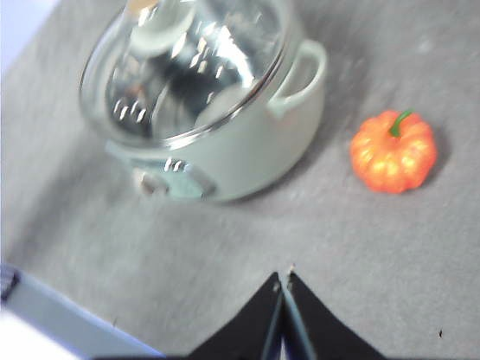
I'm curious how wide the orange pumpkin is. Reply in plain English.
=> About 3.0 inches across.
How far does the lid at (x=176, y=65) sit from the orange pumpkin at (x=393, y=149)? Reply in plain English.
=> About 11.8 inches apart.
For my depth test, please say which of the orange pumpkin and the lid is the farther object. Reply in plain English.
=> The lid is farther.
